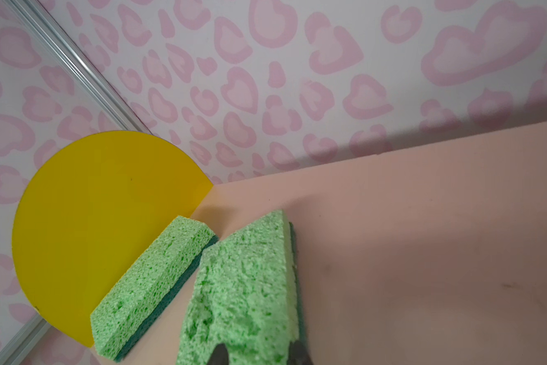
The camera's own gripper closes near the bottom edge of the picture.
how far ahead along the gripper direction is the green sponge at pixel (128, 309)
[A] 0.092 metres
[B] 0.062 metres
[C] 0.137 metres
[A]
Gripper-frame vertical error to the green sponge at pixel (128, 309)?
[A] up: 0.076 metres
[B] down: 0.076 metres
[B]
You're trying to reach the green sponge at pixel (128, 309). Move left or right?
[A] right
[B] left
[B]
